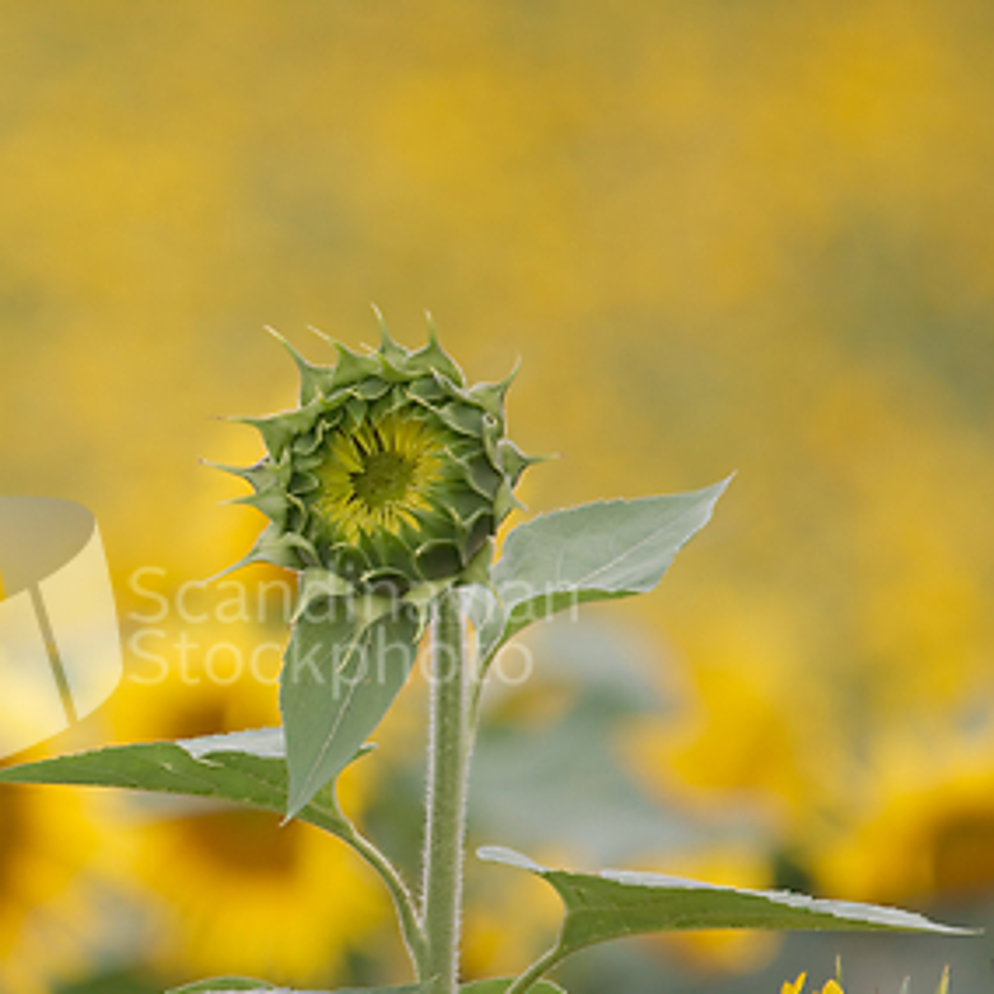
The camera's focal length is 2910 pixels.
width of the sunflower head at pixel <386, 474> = 8.1 cm
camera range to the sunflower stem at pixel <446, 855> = 83.7 cm
